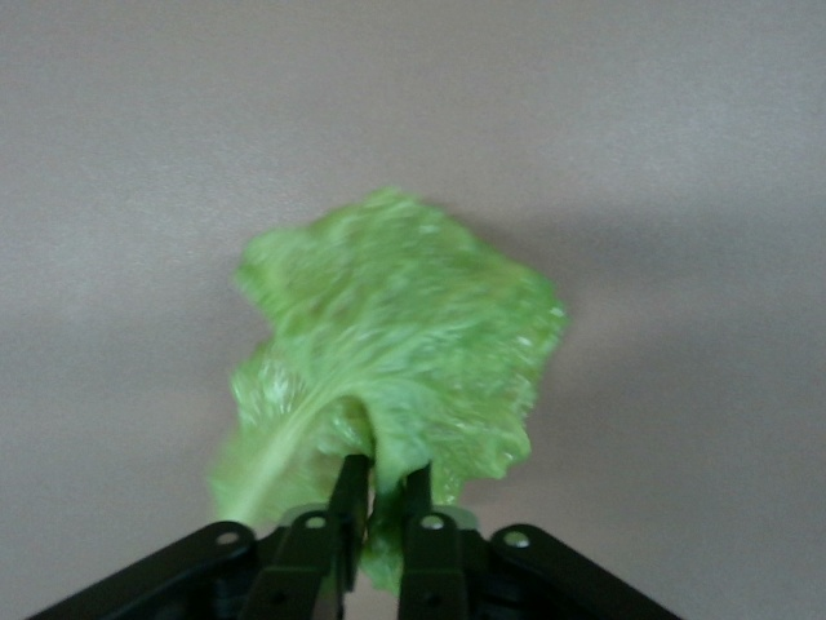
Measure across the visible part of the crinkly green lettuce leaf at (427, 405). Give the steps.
Real span ≈ 9.1 cm
Endpoints: (273, 337), (528, 450)
Span in pixels = √((528 − 273)² + (450 − 337)²) = 279 px
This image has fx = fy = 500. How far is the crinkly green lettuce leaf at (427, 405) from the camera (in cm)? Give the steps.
Distance = focal length × real span / span in pixels = 500 × 9.1 / 279 = 16.3 cm
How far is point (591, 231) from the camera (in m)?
0.196
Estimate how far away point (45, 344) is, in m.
0.203
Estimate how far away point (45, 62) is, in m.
0.186
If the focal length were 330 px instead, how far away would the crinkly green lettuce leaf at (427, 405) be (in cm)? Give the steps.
Distance = focal length × real span / span in pixels = 330 × 9.1 / 279 = 10.8 cm
